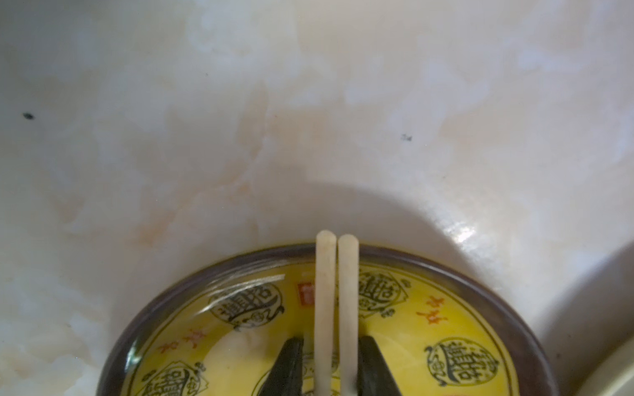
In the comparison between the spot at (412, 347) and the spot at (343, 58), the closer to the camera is the spot at (343, 58).
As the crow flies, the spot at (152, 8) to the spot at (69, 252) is 3.0 in.
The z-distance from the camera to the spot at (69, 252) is 3.7 in.
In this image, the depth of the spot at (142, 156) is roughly 3.3 in.
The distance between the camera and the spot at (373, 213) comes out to 3.4 in.
